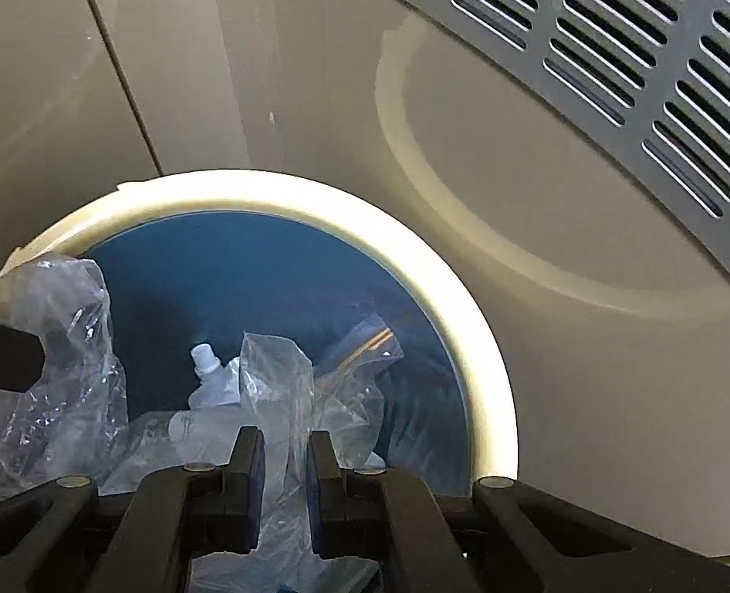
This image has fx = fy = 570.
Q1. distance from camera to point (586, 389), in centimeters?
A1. 24.8 centimeters

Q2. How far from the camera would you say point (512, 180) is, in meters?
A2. 0.212 meters

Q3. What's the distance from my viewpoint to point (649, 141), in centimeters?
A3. 14.7 centimeters

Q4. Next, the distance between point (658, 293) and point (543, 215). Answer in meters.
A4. 0.052 meters

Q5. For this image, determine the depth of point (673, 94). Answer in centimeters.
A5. 13.0 centimeters

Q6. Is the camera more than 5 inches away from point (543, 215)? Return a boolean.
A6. true

